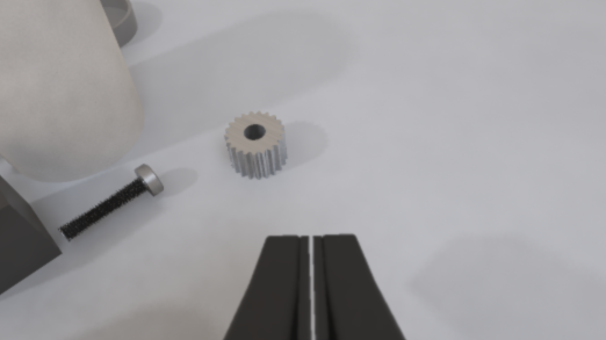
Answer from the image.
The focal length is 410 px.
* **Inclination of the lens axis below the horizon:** 50 degrees
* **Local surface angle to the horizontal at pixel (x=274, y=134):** 2 degrees
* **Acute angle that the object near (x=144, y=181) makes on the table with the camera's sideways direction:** 43 degrees
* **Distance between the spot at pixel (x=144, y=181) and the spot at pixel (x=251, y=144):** 0.051 meters
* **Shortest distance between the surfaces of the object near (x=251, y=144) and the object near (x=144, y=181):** 0.034 meters
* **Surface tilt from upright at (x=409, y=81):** 90 degrees
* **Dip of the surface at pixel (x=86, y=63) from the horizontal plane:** 88 degrees
